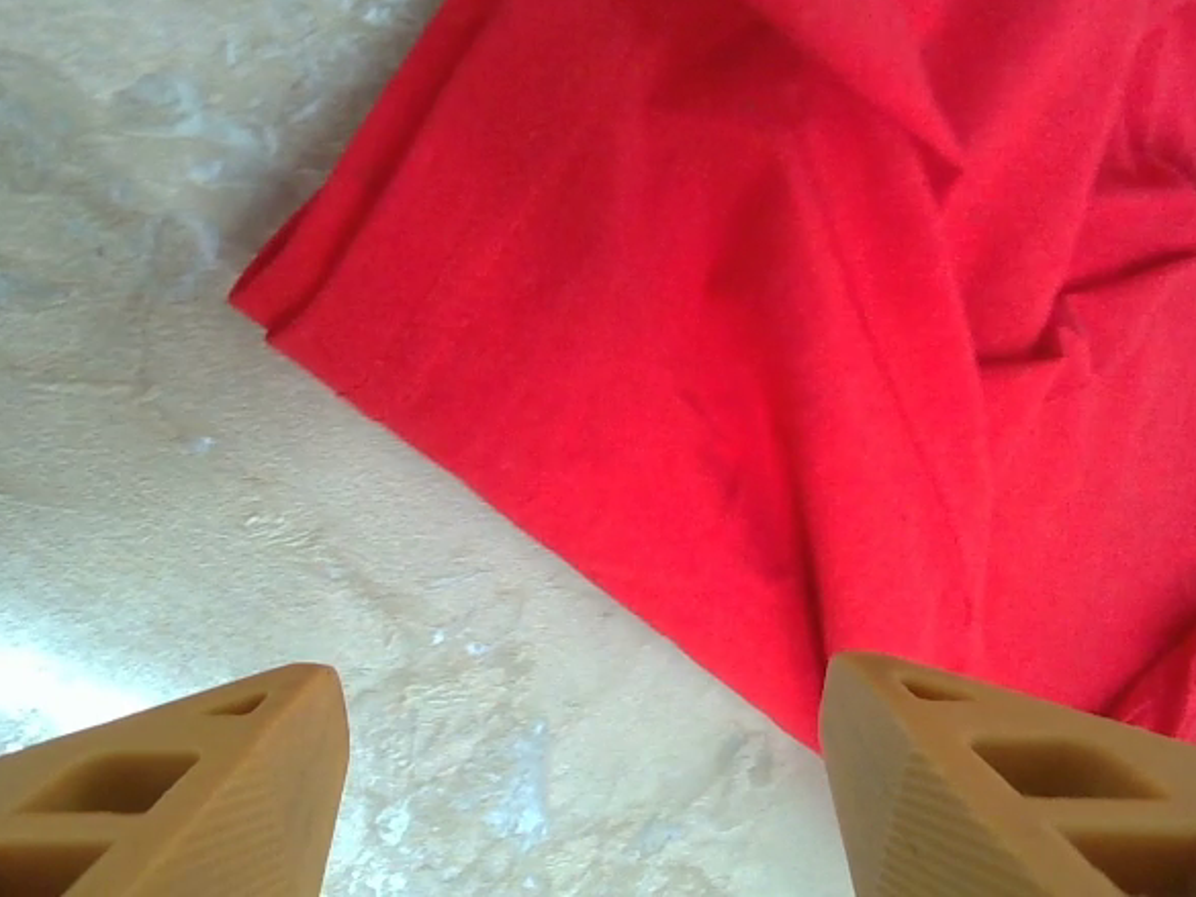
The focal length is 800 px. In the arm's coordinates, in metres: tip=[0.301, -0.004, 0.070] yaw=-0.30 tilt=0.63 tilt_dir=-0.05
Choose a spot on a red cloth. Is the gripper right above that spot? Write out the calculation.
Red cloth: pixel (786, 252)
Going straight down, the gripper lands at: (392, 522)
Error right in the picture ≈ 0.075 m
Error up in the picture ≈ 0.043 m
Picture right, in the arm's axes = (cos(yaw), sin(yaw)) = (cos(-0.30), sin(-0.30)) = (0.955, -0.296)
Picture up, in the arm's axes = (-sin(yaw), cos(yaw)) = (0.296, 0.955)
Move = error right * picture right + error up * picture up = 0.075 * (0.955, -0.296) + 0.043 * (0.296, 0.955) = (0.084, 0.019) m
New position = tip + move = (0.301, -0.004) + (0.084, 0.019) = (0.385, 0.015) m
Distance to move = sqrt(0.084^2 + 0.019^2) = 0.086 m
Lined up (within 0.02 m)? 0.086 >= 0.02, so no
